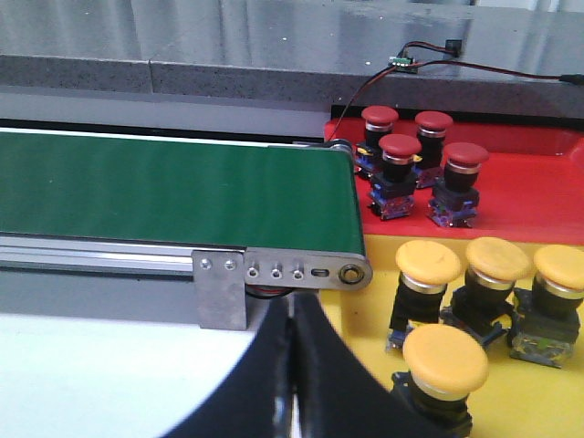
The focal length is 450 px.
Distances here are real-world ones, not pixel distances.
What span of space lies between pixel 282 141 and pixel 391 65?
0.164 meters

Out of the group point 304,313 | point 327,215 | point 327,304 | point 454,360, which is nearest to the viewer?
point 304,313

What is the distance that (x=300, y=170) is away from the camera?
0.375 m

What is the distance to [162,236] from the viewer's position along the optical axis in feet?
0.955

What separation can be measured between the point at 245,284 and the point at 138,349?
0.278ft

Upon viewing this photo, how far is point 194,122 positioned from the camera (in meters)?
0.589

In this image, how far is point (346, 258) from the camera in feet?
0.915

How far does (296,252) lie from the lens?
28.3 centimetres

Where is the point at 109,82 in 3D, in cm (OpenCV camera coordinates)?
(-21.6, -15.2, 54.6)

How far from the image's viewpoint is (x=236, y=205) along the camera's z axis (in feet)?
1.070

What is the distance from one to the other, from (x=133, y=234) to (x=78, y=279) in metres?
0.100

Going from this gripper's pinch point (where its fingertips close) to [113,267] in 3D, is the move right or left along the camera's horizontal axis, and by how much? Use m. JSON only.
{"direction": "left", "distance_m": 0.118}

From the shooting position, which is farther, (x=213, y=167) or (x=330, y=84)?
(x=330, y=84)

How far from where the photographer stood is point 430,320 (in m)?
0.281

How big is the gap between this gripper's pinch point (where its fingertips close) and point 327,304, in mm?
187

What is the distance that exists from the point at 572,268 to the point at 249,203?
0.209 m

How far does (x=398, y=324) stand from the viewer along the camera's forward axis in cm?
28.9

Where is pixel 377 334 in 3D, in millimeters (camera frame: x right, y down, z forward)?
(62, 89, 317)

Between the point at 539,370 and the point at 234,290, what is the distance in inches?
8.13

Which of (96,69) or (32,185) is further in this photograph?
(96,69)

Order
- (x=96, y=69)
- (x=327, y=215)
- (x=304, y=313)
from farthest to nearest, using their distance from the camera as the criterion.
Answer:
(x=96, y=69), (x=327, y=215), (x=304, y=313)

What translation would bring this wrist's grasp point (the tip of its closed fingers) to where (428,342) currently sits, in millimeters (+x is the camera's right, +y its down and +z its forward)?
(63, 31, 97)

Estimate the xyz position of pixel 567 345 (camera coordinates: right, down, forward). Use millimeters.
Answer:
(175, 86, 285)

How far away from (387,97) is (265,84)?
0.145 m

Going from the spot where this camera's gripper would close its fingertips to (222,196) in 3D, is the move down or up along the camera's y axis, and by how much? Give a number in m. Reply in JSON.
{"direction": "up", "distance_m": 0.041}

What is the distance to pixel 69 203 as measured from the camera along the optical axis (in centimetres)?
32.0

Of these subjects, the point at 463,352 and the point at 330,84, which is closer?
the point at 463,352
